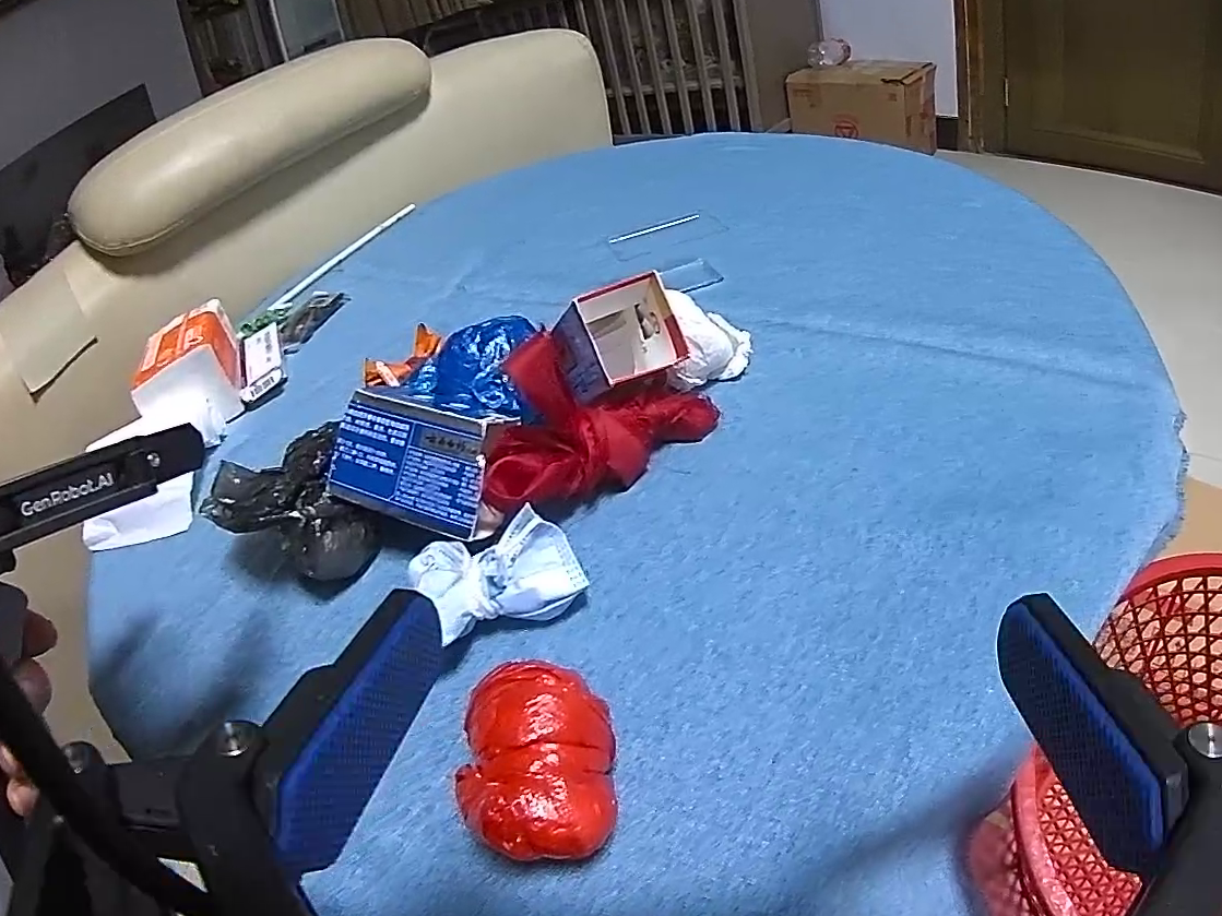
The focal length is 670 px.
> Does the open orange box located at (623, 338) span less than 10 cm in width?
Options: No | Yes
Yes
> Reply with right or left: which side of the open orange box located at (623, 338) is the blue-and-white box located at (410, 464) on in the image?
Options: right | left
left
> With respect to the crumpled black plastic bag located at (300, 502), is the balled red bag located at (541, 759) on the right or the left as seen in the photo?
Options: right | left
right
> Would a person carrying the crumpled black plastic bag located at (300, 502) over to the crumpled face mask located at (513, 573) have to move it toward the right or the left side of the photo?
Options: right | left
right
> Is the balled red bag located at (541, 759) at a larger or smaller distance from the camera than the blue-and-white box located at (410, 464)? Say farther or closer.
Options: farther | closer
closer
